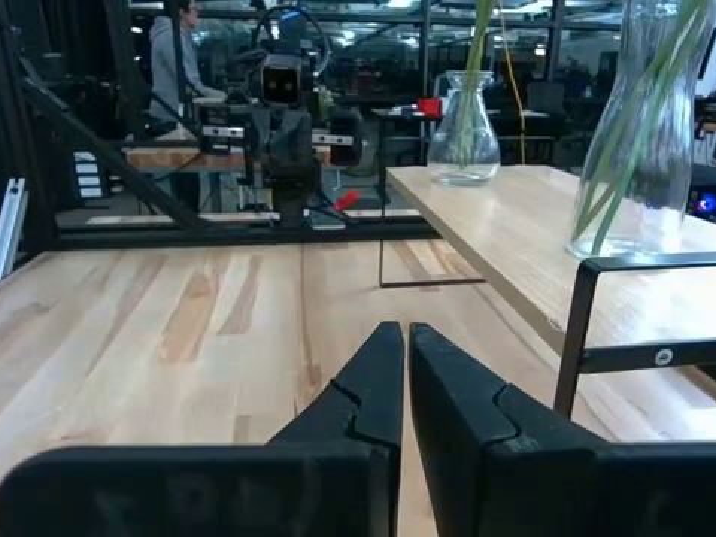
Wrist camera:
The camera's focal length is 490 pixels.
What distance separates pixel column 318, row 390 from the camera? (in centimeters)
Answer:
40.3 centimeters
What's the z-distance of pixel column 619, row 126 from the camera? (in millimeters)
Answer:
240 millimeters
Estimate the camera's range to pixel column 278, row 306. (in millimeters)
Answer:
548 millimeters
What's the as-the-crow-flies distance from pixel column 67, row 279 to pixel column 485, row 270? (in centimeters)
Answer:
55.2 centimeters
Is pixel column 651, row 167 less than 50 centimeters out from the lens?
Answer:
yes
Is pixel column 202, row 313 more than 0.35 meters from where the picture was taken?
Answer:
yes
